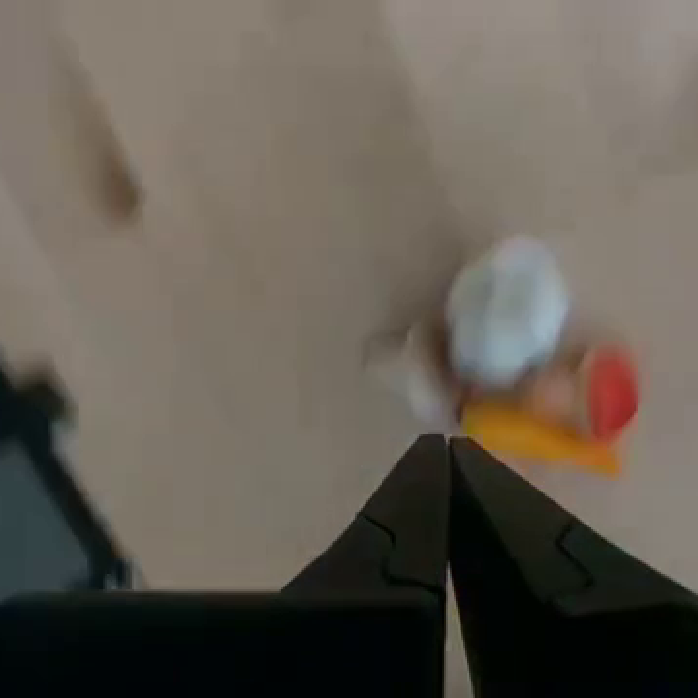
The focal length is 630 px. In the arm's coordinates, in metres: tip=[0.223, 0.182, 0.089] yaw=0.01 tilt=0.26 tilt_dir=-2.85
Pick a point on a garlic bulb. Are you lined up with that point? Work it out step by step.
Garlic bulb: at (507, 313)
Spot straight below the gripper: (494, 327)
Gap right in the picture ≈ 0.002 m
Gap up in the picture ≈ 0.003 m
Picture right, in the arm's axes = (cos(yaw), sin(yaw)) = (cos(0.01), sin(0.01)) = (1.000, 0.010)
Picture up, in the arm's axes = (-sin(yaw), cos(yaw)) = (-0.010, 1.000)
Move = gap right * picture right + gap up * picture up = 0.002 * (1.000, 0.010) + 0.003 * (-0.010, 1.000) = (0.002, 0.003) m
Goal = tip + move = (0.223, 0.182) + (0.002, 0.003) = (0.225, 0.185) m
Length of the move = sqrt(0.002^2 + 0.003^2) = 0.004 m
Lined up (within 0.02 m)? 0.004 < 0.02, so yes
